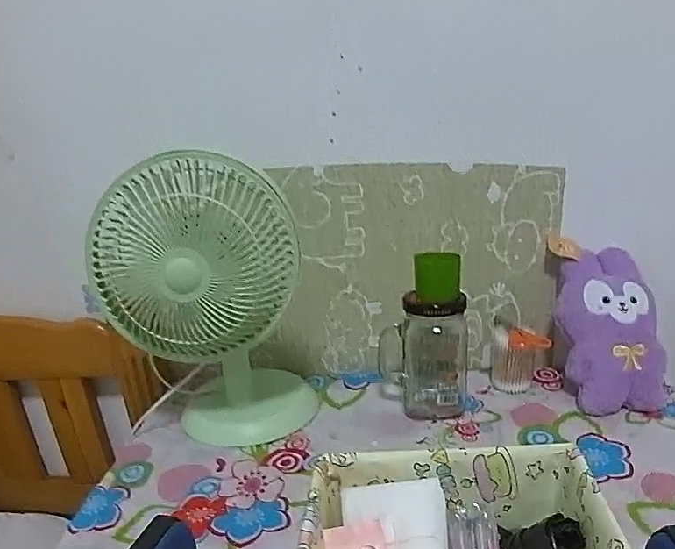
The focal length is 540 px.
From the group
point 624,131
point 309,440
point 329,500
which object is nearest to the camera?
point 329,500

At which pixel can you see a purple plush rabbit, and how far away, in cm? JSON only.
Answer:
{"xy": [613, 333], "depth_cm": 58.2}

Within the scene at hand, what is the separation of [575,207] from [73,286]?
727 millimetres

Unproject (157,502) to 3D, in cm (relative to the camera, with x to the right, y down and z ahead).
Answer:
(-18.6, 21.7, 48.2)

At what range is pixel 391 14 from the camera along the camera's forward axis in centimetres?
63.3

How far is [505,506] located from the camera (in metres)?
0.367

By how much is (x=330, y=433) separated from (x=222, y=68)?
18.90 inches

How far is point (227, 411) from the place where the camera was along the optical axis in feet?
2.035

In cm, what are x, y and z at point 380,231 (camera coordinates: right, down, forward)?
(5.5, -5.6, 70.6)

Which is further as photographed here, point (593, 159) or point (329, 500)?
point (593, 159)

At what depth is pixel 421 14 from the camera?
0.630m

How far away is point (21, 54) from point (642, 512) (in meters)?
0.980

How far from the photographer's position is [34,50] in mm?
667

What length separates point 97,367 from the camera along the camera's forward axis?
740mm

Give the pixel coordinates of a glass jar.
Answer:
(435, 360)

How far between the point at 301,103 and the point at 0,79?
487 mm

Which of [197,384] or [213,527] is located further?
[197,384]

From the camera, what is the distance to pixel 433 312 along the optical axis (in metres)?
0.574

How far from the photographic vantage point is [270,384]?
0.679 meters

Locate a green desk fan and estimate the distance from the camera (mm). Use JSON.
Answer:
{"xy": [201, 289], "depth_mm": 492}
